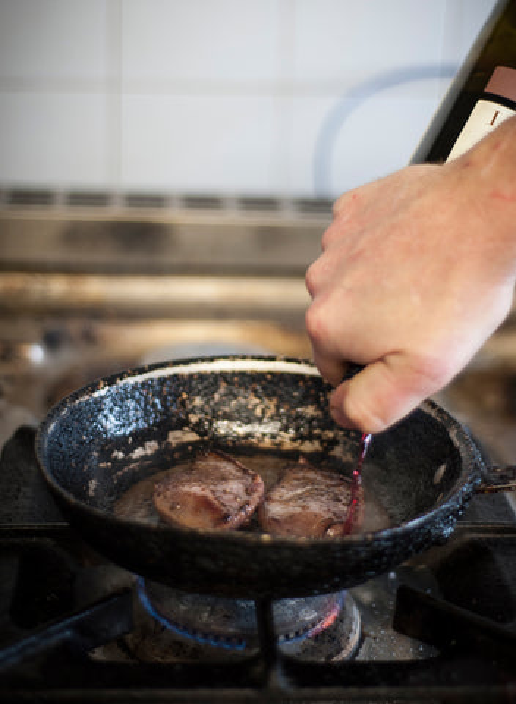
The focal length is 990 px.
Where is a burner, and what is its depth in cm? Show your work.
Pixel: (239, 627)
Edges: (139, 624), (359, 629)
Apparent size = √((359 - 139)² + (629 - 624)²) = 220 px
Physical size ≈ 10.1 cm
Distance = focal length × physical size / apparent size = 990 × 10.1 / 220 = 45.5 cm
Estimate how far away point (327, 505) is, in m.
0.472
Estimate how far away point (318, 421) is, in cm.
55.9
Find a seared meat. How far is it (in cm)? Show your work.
Pixel: (208, 493)
Edges: (153, 499), (263, 487)
Apparent size = √((263 - 153)² + (499 - 487)²) = 111 px
Physical size ≈ 5.3 cm
Distance = focal length × physical size / apparent size = 990 × 5.3 / 111 = 47.3 cm
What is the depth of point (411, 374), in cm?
38.9
